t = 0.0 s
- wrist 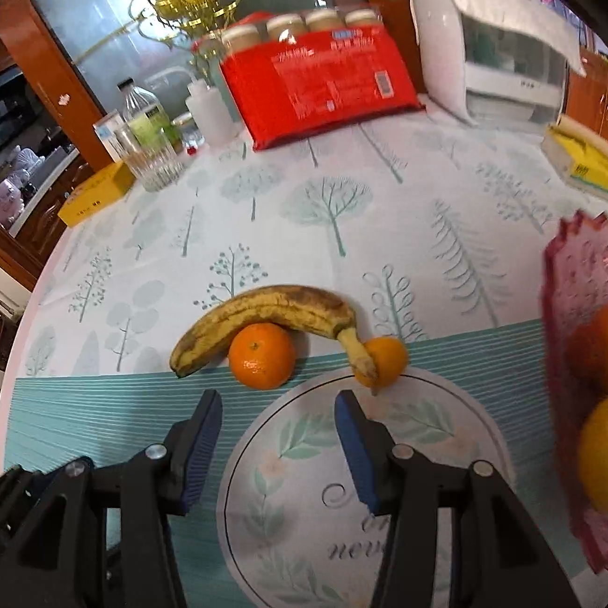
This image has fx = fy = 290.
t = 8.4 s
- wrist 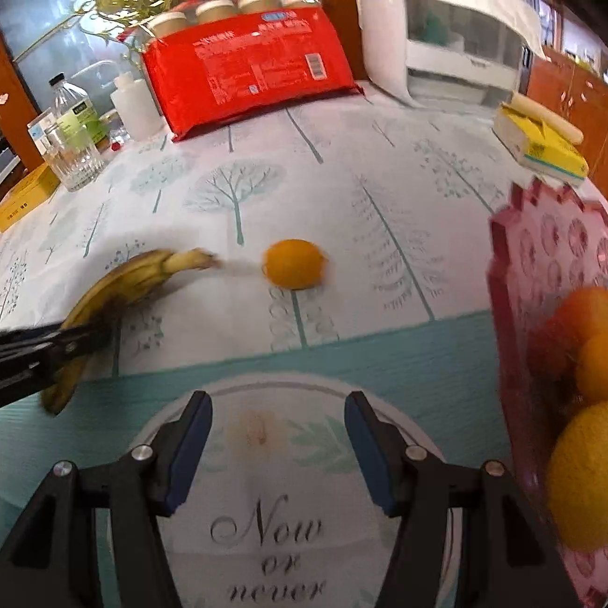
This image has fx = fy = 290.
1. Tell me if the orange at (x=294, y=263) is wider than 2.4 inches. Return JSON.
{"result": false}
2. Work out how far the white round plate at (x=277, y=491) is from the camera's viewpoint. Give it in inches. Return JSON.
{"result_in": 4.9}
